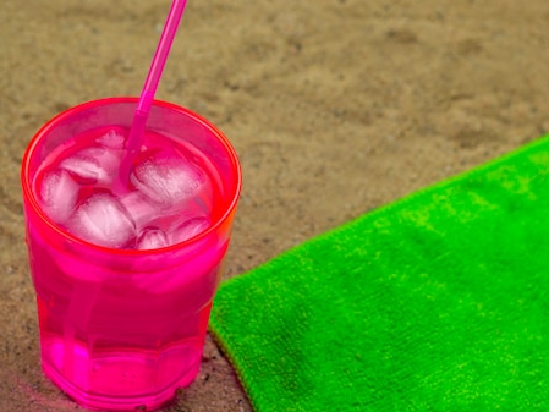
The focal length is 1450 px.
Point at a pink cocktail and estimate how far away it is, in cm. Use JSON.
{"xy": [126, 247], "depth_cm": 58.7}
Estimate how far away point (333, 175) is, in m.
0.79
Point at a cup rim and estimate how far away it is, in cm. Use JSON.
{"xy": [121, 251], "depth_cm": 56.1}
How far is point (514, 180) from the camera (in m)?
0.79
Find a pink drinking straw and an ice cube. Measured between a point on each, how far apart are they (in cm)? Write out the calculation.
Pink drinking straw: pixel (155, 73), depth ~ 58.6 cm
Ice cube: pixel (168, 179), depth ~ 60.4 cm
Offset in the image plane ~ 4.3 cm
Depth offset = 60.4 - 58.6 = 1.8 cm
Straight-line distance = sqrt(offset in the image plane**2 + depth offset**2) = sqrt(4.3**2 + 1.8**2) = 4.7 cm
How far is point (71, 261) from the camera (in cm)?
57.2
